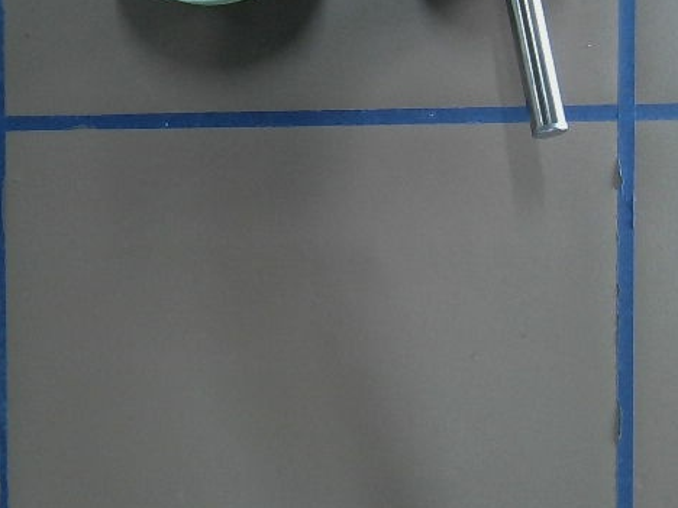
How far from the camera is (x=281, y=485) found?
1.435 feet

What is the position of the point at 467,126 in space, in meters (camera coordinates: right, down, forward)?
(0.080, -0.079, 0.413)

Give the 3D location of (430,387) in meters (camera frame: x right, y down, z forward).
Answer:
(0.058, 0.084, 0.425)

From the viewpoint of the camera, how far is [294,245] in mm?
427

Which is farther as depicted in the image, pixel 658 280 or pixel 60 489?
pixel 60 489

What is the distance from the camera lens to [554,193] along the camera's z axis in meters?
0.41

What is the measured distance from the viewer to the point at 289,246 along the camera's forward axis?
42.7cm

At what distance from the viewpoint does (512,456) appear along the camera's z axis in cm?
42.4

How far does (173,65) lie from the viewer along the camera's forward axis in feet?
1.40

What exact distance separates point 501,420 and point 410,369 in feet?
0.21

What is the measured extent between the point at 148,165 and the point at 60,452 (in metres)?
0.20

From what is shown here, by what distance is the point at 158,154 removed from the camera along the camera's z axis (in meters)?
0.43

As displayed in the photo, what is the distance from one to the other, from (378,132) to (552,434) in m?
0.22

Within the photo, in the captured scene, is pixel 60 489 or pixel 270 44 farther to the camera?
pixel 60 489

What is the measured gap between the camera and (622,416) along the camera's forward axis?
417 mm

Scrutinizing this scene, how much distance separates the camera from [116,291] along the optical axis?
1.438 ft

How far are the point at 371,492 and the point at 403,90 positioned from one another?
256 millimetres

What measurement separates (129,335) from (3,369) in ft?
0.29

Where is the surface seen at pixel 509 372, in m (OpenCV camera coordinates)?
(0.106, 0.074, 0.421)

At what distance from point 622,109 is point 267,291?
0.813ft
